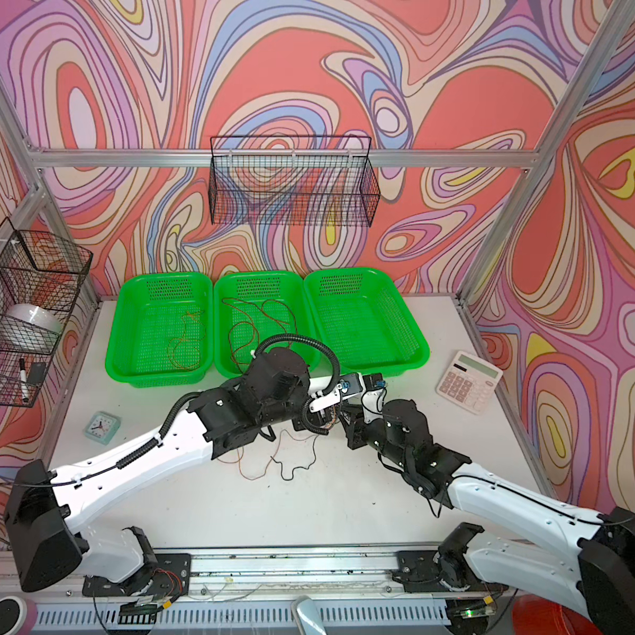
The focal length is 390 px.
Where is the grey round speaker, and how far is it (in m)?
(7, 615), 0.658 m
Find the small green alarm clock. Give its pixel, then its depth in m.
(102, 427), 0.919 m
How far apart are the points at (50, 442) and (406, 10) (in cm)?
121.4
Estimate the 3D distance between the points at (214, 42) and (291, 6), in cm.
16.2
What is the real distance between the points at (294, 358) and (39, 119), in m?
0.810
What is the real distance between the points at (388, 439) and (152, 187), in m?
0.822
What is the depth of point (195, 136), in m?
0.911
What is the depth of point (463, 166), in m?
0.980
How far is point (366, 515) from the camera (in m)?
0.824
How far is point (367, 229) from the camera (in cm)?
111.7
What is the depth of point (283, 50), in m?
0.793
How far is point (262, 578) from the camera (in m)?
0.751
